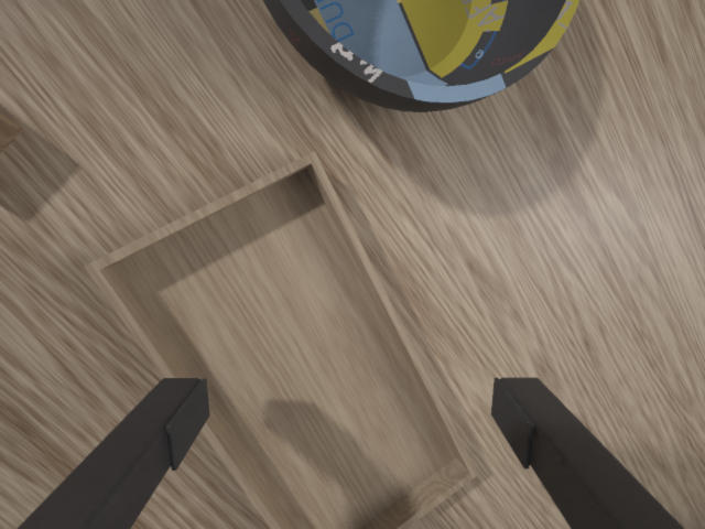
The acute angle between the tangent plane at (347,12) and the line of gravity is 90 deg.
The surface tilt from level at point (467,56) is 48 deg.
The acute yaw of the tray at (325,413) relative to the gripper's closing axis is 62 deg.
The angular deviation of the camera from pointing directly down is 17 deg.
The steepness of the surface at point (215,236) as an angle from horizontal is 0 deg.
